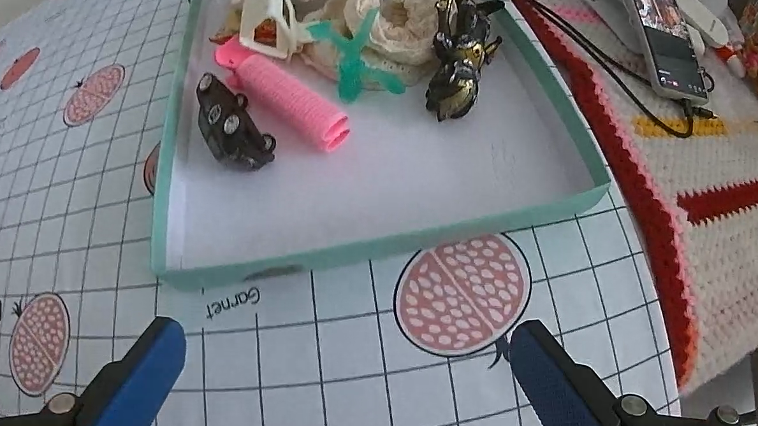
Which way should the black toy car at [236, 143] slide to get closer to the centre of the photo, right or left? Right.
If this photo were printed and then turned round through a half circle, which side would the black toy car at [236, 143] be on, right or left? Right.
